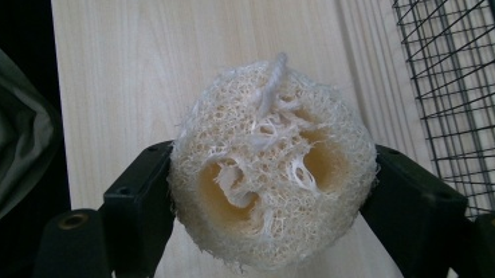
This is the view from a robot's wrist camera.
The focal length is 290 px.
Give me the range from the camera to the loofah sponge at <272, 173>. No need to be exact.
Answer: 7 cm
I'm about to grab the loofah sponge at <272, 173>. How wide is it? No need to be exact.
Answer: 5 cm
